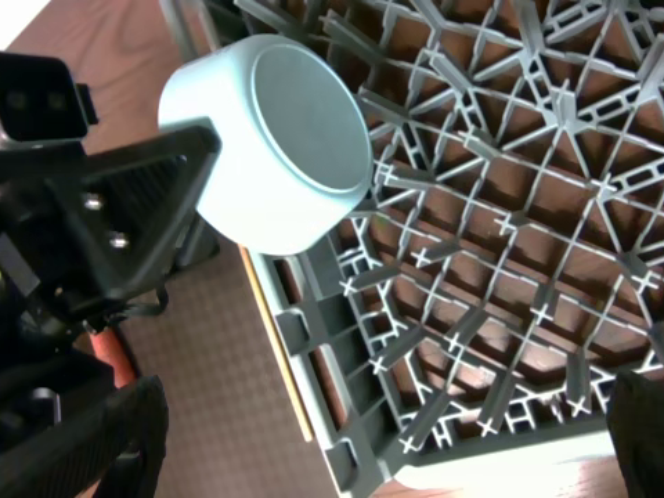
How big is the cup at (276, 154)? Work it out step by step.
True span ≈ 10.2 cm
Edges: (227, 47), (316, 242)
Span in pixels = √((316 − 227)² + (242 − 47)²) = 214 px
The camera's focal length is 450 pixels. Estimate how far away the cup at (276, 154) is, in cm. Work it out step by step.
Distance = focal length × true span / span in pixels = 450 × 10.2 / 214 = 21.4 cm
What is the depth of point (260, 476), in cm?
44.6
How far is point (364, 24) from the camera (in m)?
0.360
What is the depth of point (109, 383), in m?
0.278
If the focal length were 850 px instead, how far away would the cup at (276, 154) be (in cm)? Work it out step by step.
Distance = focal length × true span / span in pixels = 850 × 10.2 / 214 = 40.5 cm
